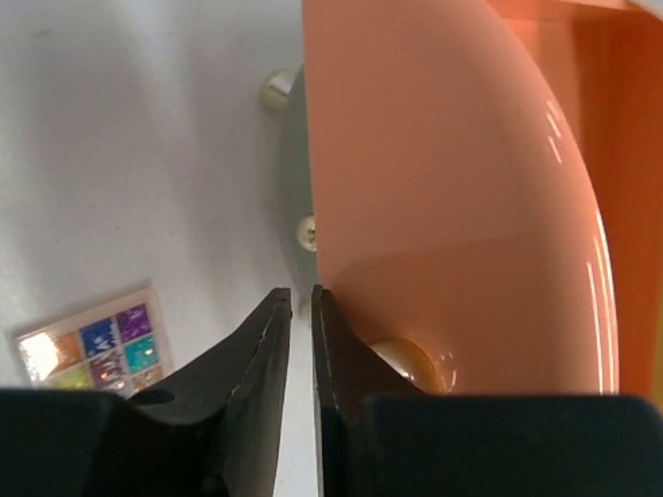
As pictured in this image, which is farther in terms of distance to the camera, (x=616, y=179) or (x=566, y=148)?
(x=616, y=179)

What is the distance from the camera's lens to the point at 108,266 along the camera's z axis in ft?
0.90

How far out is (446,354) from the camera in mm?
118

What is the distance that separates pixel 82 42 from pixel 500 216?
23.3cm

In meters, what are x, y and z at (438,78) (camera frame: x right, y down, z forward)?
(0.021, -0.033, 0.101)

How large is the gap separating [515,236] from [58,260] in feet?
0.76

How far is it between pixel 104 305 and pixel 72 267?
26mm

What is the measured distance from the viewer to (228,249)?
0.33 meters

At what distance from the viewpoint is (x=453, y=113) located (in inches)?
3.97

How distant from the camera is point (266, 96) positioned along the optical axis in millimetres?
321

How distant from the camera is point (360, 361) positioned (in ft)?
0.30

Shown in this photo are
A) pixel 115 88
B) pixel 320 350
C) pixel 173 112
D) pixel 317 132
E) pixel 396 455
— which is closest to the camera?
pixel 396 455

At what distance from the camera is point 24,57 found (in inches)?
9.19

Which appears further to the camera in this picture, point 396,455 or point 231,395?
point 231,395

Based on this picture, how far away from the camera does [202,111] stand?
0.983 feet

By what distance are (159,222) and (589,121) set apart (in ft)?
0.72

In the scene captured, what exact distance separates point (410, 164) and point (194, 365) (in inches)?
2.37

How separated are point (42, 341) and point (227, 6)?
20.8 cm

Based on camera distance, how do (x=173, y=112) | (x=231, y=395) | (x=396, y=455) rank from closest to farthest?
(x=396, y=455)
(x=231, y=395)
(x=173, y=112)

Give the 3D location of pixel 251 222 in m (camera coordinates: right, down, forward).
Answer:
(-0.051, -0.016, 0.334)

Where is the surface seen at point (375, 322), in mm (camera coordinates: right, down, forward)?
(11, 19, 134)

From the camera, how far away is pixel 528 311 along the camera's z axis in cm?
10.0

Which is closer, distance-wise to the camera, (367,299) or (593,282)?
(593,282)
